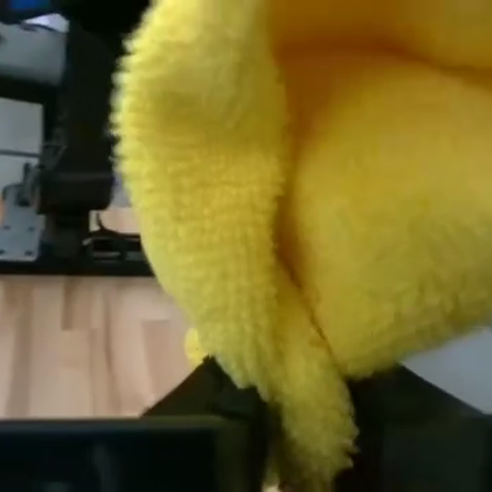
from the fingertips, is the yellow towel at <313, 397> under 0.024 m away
No.

